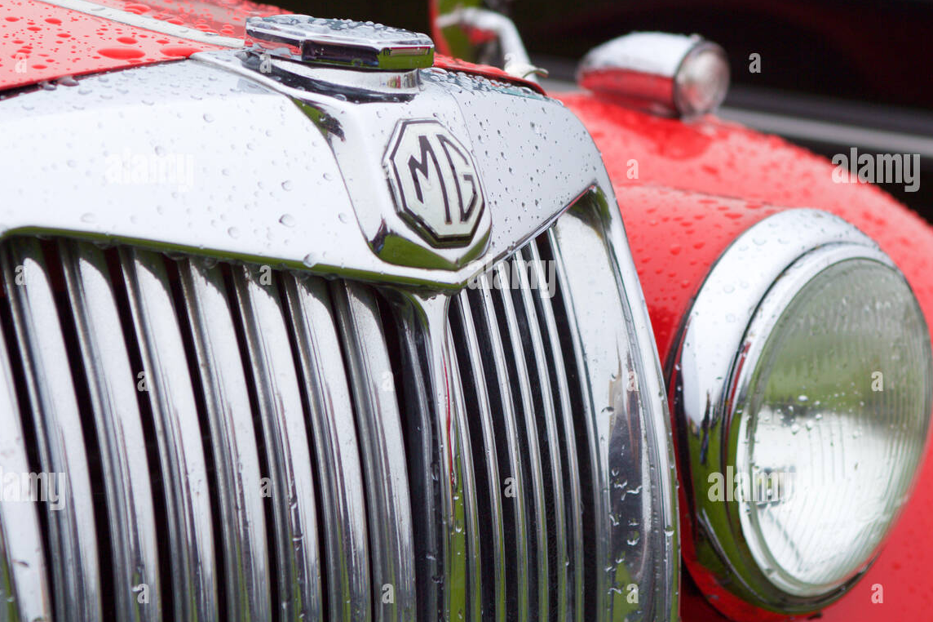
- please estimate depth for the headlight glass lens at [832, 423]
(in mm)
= 882
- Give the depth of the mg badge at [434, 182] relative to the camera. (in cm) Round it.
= 77
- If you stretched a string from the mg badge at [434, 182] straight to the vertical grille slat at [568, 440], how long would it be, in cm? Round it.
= 15
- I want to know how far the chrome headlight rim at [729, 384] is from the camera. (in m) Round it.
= 0.86
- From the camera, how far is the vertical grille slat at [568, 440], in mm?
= 837
